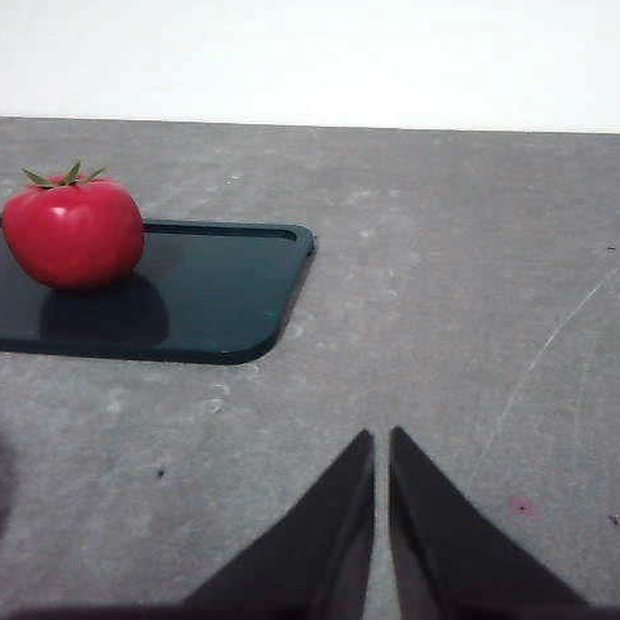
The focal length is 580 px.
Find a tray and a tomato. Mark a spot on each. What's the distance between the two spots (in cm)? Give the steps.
Tray: pixel (208, 293), depth ≈ 38.1 cm
Tomato: pixel (74, 229), depth ≈ 34.2 cm
Gap in the image plane ≈ 7.6 cm
Depth gap = 38.1 - 34.2 = 3.9 cm
Distance = √(gap in the image plane² + depth gap²) = √(7.6² + 3.9²) = 8.5 cm
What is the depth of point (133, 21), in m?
0.651
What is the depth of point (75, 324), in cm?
35.2
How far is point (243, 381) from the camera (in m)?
0.316
